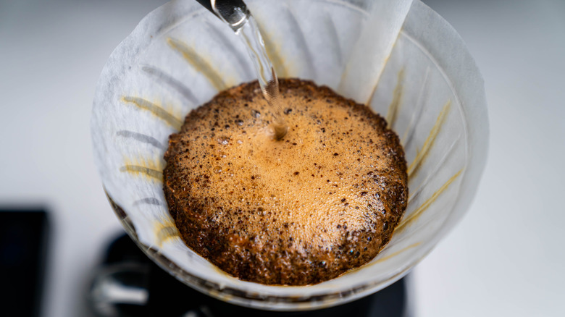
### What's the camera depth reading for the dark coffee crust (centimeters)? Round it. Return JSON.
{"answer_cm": 20}

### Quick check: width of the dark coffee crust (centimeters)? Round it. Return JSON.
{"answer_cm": 7}

